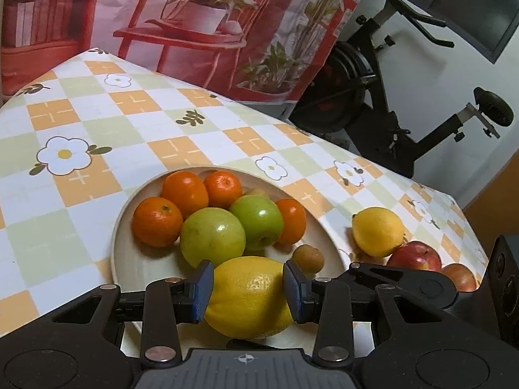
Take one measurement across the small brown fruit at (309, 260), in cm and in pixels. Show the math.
Actual size ≈ 2.9 cm
Edges: (298, 246), (319, 271)
Apparent size = √((319 - 298)² + (271 - 246)²) = 33 px
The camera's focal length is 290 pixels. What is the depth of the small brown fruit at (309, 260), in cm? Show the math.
Distance = focal length × actual size / apparent size = 290 × 2.9 / 33 = 25.5 cm
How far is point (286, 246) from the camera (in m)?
0.269
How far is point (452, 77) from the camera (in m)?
1.110
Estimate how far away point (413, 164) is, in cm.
118.2
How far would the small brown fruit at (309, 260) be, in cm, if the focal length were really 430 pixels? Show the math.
Distance = focal length × actual size / apparent size = 430 × 2.9 / 33 = 37.8 cm
